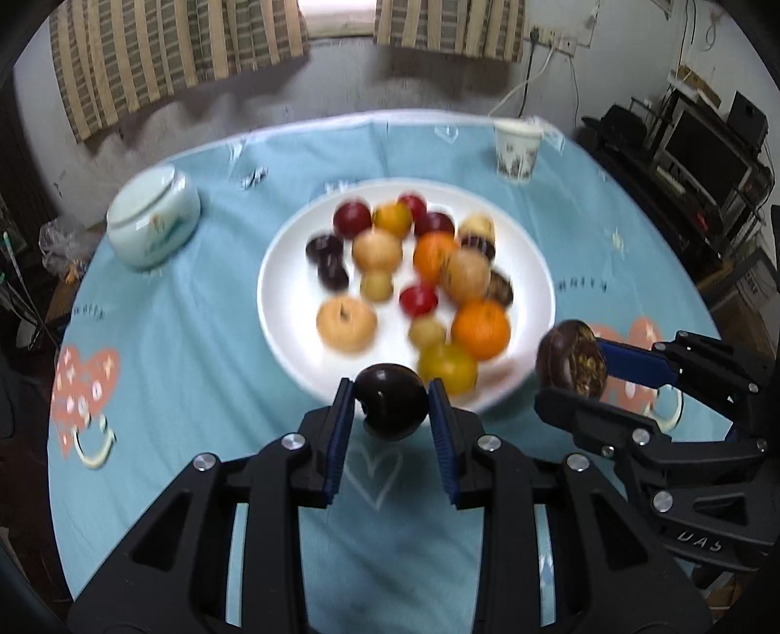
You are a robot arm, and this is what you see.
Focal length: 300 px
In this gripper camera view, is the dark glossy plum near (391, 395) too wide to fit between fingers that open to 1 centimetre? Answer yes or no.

yes

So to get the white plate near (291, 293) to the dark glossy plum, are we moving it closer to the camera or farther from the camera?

closer

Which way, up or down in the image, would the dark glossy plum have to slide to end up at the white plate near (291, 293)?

up

